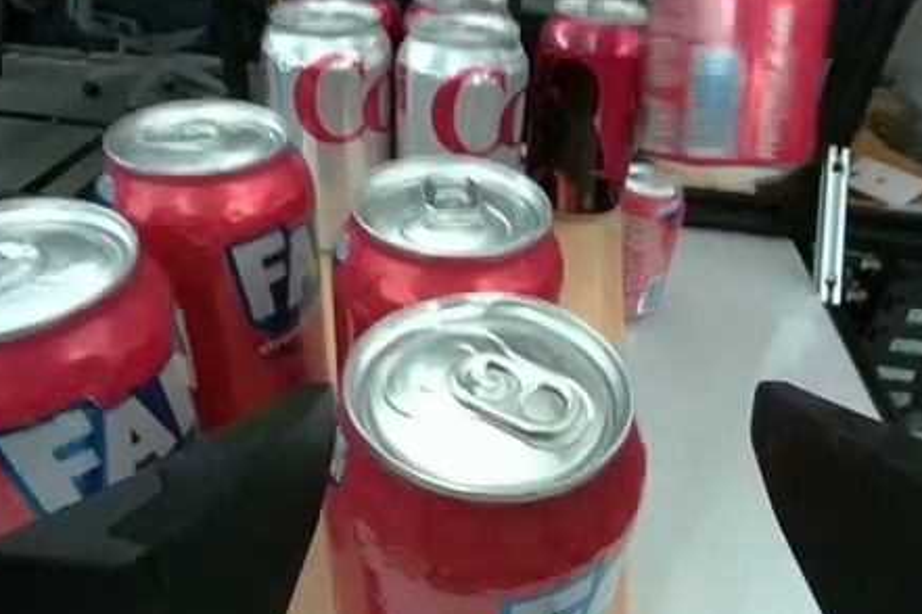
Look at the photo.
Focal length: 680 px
(1) Move the end effector until it points at the Coca-Cola can @ x=463, y=65 — how far in each direction, sideways and vertical? Answer in a sentence.
Solution: Shift 17 millimetres left and 47 millimetres up.
(2) Move the end effector until it points at the red can @ x=592, y=36 — how far in each direction, sideways and vertical? Answer in a sentence.
Solution: Shift 51 millimetres right and 61 millimetres up.
(3) side-to-side offset of the red canned beverage @ x=17, y=379 from fingertips
Tell me briefly.
Solution: Close to 101 millimetres left.
